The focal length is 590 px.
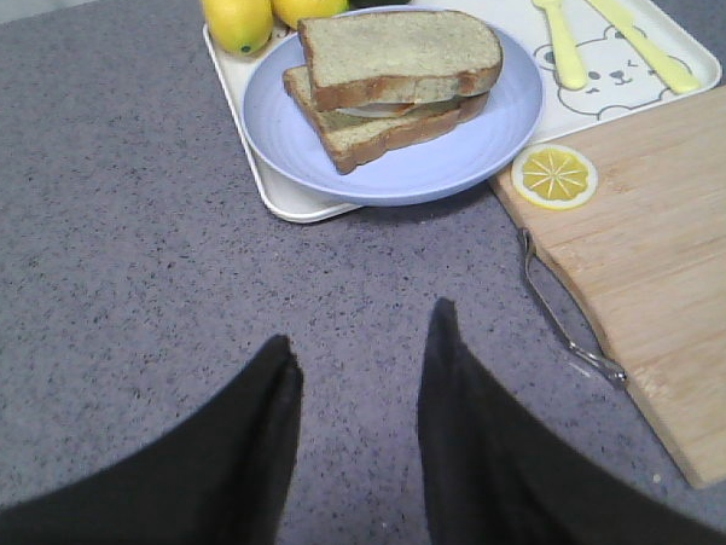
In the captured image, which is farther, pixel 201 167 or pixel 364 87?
pixel 201 167

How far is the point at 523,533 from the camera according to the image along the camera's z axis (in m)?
0.071

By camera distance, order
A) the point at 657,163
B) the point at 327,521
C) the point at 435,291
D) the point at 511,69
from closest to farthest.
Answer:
the point at 327,521 → the point at 435,291 → the point at 657,163 → the point at 511,69

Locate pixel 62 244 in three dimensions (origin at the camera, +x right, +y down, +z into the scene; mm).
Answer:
(-212, -20, 423)

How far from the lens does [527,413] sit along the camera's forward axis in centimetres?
9.3

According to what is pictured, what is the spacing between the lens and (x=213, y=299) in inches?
15.39

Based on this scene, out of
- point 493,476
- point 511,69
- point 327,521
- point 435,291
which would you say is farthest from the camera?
point 511,69

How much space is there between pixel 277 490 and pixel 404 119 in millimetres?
352

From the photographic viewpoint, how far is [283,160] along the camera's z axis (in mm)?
431

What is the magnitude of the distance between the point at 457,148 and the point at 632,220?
13.1 centimetres

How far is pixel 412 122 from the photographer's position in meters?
0.418

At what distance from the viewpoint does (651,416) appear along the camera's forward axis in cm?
31.8

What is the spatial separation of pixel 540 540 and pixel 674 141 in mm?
421

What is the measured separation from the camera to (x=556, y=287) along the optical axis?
36.8 cm

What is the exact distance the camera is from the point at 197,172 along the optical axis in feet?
1.490

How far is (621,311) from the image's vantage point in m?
0.348

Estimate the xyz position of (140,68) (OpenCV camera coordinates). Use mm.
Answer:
(-198, -182, 527)

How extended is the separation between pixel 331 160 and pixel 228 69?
0.543 feet

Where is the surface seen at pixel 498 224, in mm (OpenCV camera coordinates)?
(94, -34, 409)

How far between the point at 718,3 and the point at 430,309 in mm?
418

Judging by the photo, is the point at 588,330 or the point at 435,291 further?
the point at 435,291

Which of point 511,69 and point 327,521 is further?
point 511,69

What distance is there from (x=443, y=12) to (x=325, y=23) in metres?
0.094
